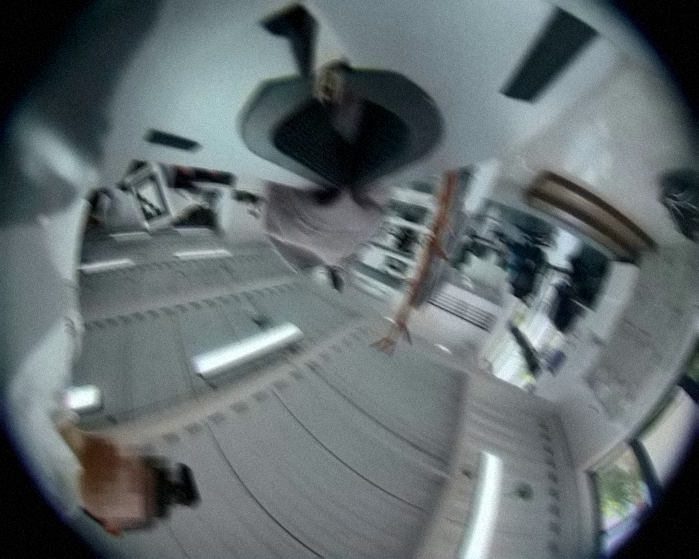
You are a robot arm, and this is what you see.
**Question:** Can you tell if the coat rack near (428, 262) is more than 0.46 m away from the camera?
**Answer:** yes

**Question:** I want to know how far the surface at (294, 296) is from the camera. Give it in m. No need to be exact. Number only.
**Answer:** 3.4

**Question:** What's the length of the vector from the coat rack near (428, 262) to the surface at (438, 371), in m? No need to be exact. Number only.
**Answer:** 2.5

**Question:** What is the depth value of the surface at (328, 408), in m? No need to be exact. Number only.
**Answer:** 1.4

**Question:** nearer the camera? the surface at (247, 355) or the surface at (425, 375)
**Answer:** surface at (247, 355)

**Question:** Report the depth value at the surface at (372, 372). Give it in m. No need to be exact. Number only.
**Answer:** 2.0

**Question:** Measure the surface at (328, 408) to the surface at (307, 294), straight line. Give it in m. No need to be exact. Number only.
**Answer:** 2.5

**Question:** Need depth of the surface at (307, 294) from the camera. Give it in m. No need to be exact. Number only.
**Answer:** 3.7

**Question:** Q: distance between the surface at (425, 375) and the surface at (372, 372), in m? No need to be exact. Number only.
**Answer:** 0.8

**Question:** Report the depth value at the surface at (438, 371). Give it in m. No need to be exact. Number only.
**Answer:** 2.3

